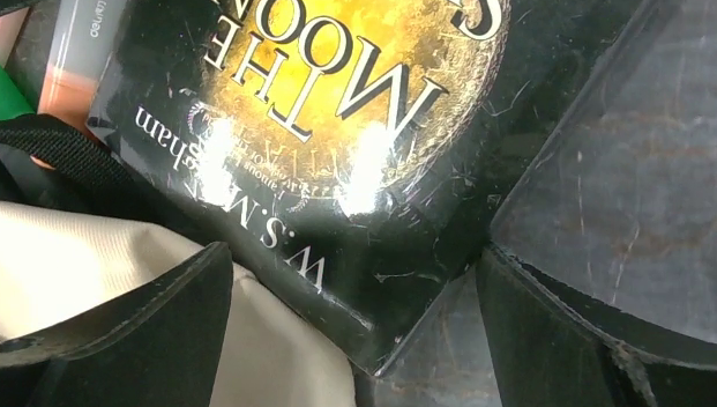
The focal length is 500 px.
How far back from the lens is the spot at pixel (531, 256)? Write numbers in words.
Fifteen centimetres
Say the depth of the spot at pixel (680, 20). Write numbers in words.
Thirteen centimetres
Give an estimate of the distance between the spot at pixel (531, 256) and the spot at pixel (680, 20). Write numbers in words.
Seven centimetres
Say which is more distant from the camera: the spot at pixel (464, 216) or the spot at pixel (229, 75).
The spot at pixel (229, 75)
As seen in the photo, which lies farther from the camera: the spot at pixel (67, 88) or the spot at pixel (654, 276)?
The spot at pixel (67, 88)
